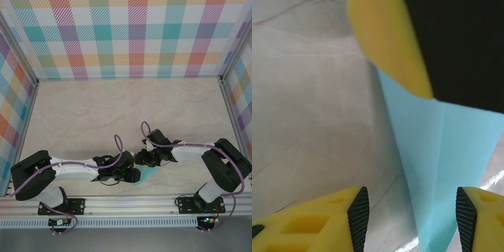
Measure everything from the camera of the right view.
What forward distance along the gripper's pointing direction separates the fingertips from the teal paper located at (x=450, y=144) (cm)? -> 3.3 cm or so.
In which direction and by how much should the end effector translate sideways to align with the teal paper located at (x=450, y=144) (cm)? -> It comes to 2.0 cm to the right.
